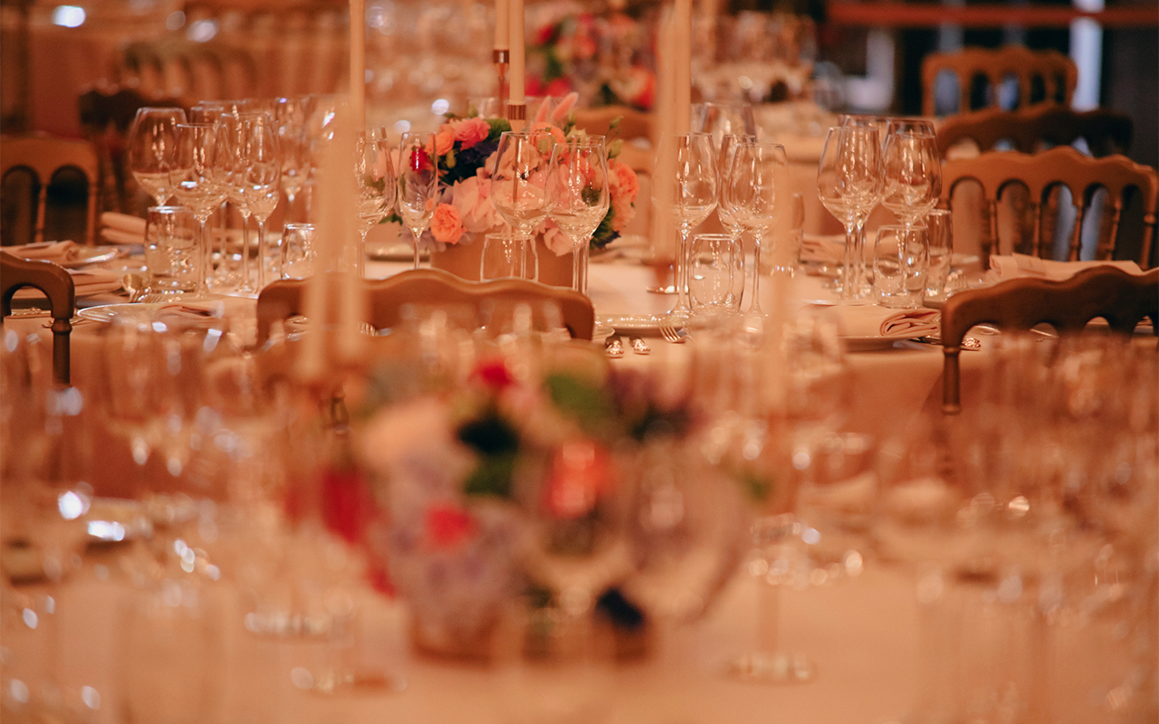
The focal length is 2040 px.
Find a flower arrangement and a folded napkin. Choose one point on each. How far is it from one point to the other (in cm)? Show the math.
Flower arrangement: pixel (474, 177), depth ≈ 264.7 cm
Folded napkin: pixel (1047, 268), depth ≈ 272.8 cm
Offset across the image ≈ 76.8 cm
Depth offset = 272.8 - 264.7 = 8.1 cm
Straight-line distance = √(offset across the image² + depth offset²) = √(76.8² + 8.1²) = 77.2 cm
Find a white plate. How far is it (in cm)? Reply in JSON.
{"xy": [152, 310], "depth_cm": 250.6}
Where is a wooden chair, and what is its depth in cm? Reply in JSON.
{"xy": [431, 294], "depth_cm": 219.4}
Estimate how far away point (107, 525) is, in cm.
178.9
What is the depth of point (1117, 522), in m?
1.711
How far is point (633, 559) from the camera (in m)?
1.594
